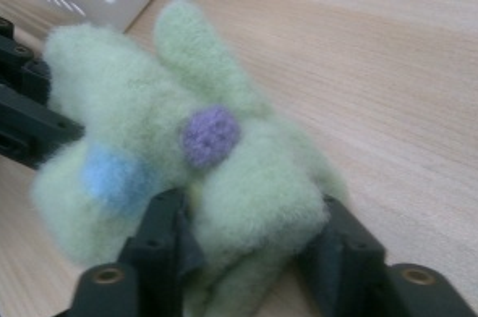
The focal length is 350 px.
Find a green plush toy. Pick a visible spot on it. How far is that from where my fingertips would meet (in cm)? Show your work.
Where the fingertips would meet: pixel (236, 214), depth ≈ 11.2 cm
Green plush toy: pixel (187, 130), depth ≈ 9.4 cm
Forward = object depth − fingertip depth = 9.4 − 11.2 = -1.8 cm
Right of the fingertips ≈ -1.4 cm
Down from the fingertips ≈ -2.4 cm
Distance = √(forward² + right² + down²) = √((-1.8)² + (-1.4)² + (-2.4)²) = 3.3 cm
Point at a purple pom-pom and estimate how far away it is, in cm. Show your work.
Pixel: (213, 128)
Opposite edges: (183, 149), (236, 123)
Size in pixels = √((236 − 183)² + (149 − 123)²) = 59 px
Physical size ≈ 1.6 cm
Distance from the camera = focal length × physical size / size in pixels = 350 × 1.6 / 59 = 9.5 cm
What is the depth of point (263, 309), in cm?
10.1
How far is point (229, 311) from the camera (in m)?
0.090
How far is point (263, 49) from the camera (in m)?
0.150
